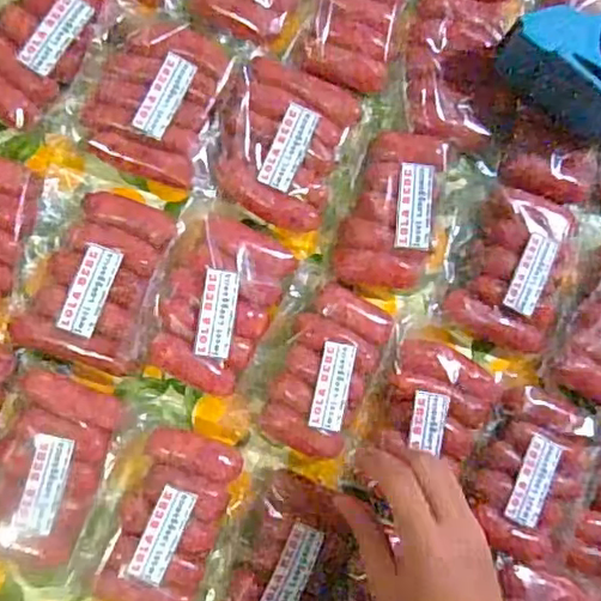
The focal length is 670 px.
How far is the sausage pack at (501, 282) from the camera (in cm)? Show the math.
Edge pixels: (543, 198), (482, 344)
Real size ~ 13.4 cm
Apparent size = sqrt((543 - 482)**2 + (344 - 198)**2) = 158 px
Depth = focal length * real size / apparent size = 670 * 13.4 / 158 = 56.8 cm
